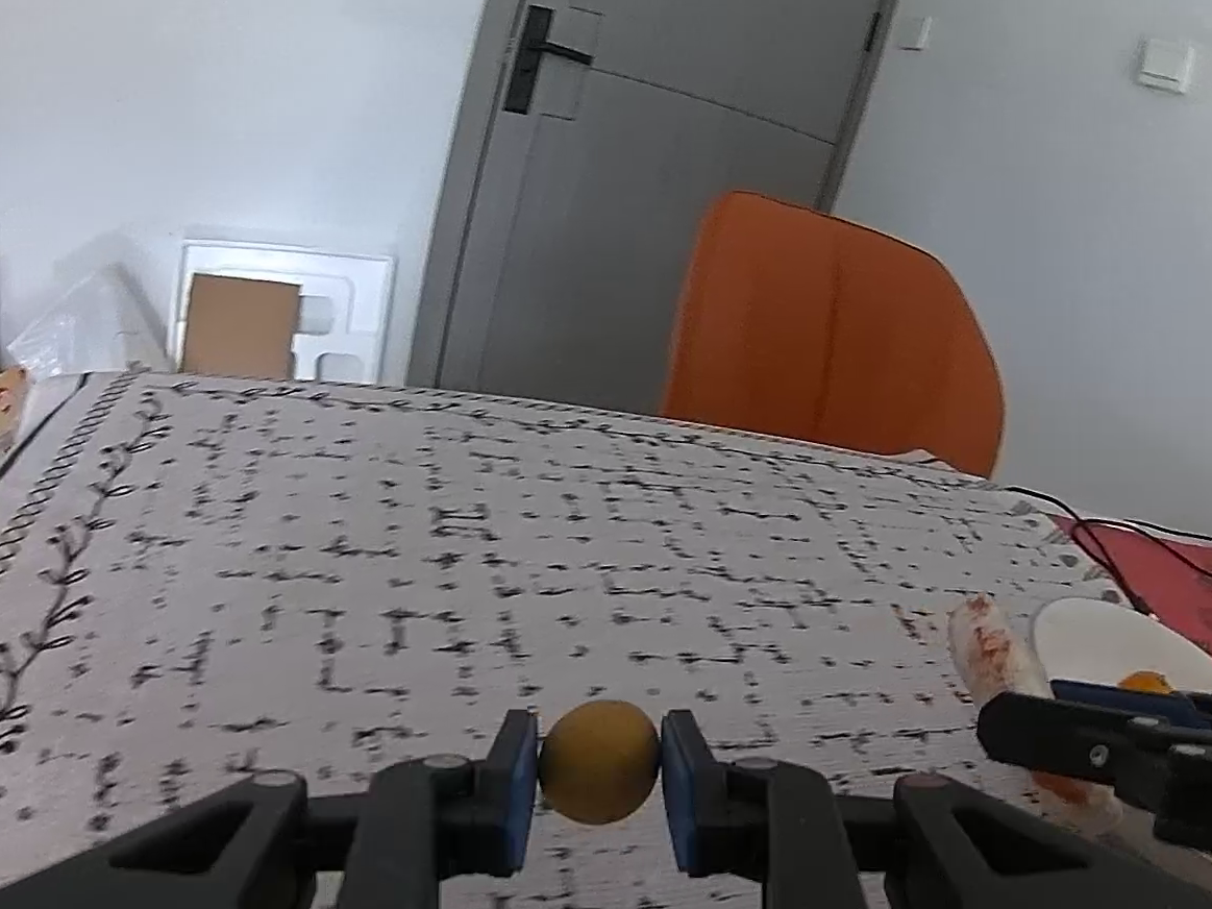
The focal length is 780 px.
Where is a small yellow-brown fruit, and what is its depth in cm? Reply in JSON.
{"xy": [601, 759], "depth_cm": 13.3}
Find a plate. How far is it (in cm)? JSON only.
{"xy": [1082, 637], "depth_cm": 35.1}
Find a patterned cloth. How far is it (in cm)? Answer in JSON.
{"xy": [202, 585], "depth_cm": 26.3}
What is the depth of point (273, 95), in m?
1.272
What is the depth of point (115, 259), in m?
1.341
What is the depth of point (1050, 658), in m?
0.319
